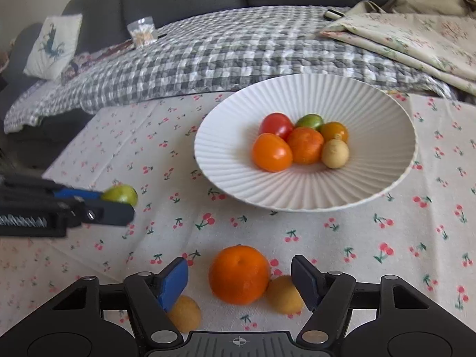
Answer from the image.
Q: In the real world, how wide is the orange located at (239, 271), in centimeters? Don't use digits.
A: Four centimetres.
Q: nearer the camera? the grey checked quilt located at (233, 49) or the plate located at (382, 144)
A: The plate.
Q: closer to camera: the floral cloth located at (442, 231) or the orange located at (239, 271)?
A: The orange.
